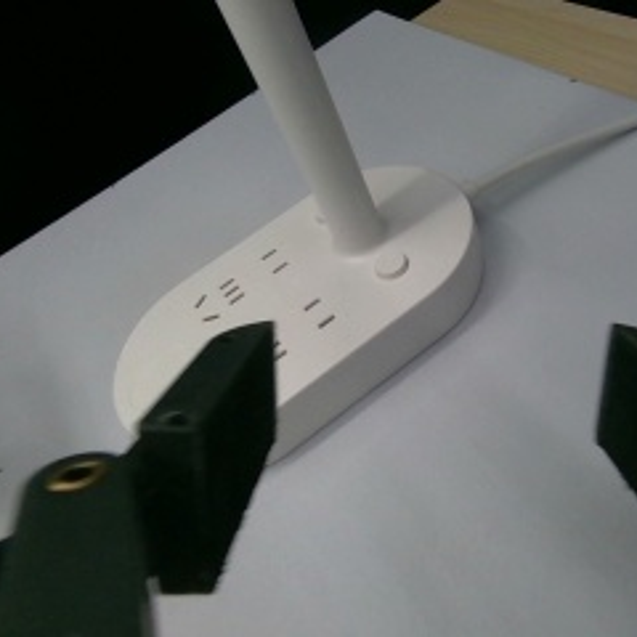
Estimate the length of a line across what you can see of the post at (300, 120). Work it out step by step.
Real span ≈ 2.0 cm
Opposite edges: (282, 130), (332, 105)
Span in the image = √((332 - 282)² + (130 - 105)²) = 56 px
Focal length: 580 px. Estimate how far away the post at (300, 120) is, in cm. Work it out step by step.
Distance = focal length × real span / span in the image = 580 × 2.0 / 56 = 20.7 cm
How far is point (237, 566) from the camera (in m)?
0.22
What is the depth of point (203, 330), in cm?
25.7
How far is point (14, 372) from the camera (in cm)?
32.7
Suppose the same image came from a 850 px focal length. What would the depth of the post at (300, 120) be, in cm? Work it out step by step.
Distance = focal length × real span / span in the image = 850 × 2.0 / 56 = 30.4 cm
